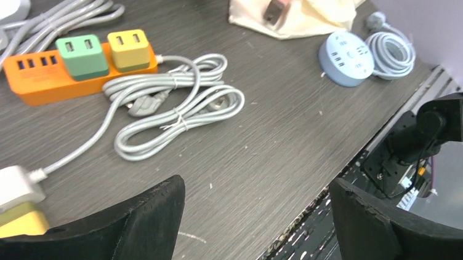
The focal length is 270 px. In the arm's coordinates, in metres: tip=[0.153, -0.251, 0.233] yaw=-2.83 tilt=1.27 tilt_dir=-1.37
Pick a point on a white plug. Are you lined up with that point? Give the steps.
White plug: pixel (20, 190)
Spot straight below the gripper: (199, 222)
Offset right in the image ~ -0.174 m
Offset up in the image ~ 0.016 m
Image right, in the arm's axes = (cos(yaw), sin(yaw)) = (cos(-2.83), sin(-2.83)) = (-0.952, -0.307)
Image up, in the arm's axes = (-sin(yaw), cos(yaw)) = (0.307, -0.952)
Move = offset right * image right + offset up * image up = -0.174 * (-0.952, -0.307) + 0.016 * (0.307, -0.952) = (0.171, 0.038) m
Goal = tip + move = (0.153, -0.251) + (0.171, 0.038) = (0.324, -0.213) m
Length of the move = sqrt(0.171**2 + 0.038**2) = 0.175 m
Lined up (within 0.02 m)? 0.175 >= 0.02, so no
